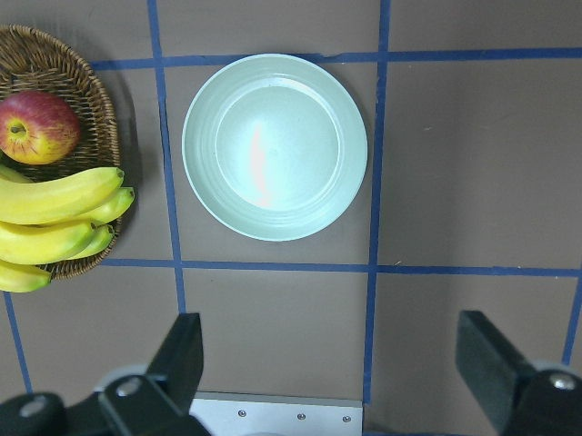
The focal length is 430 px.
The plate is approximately 198 millimetres in width.
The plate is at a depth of 467 millimetres.
